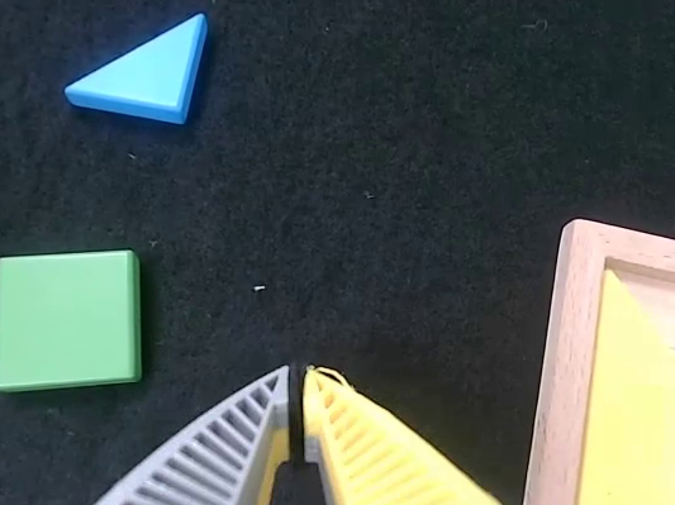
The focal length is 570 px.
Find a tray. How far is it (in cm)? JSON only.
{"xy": [559, 405], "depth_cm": 16.1}
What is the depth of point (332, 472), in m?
0.103
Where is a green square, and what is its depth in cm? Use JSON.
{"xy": [66, 319], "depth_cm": 15.1}
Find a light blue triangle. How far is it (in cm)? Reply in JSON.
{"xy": [143, 76], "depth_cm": 17.1}
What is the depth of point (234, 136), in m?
0.175
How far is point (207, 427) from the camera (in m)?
0.113
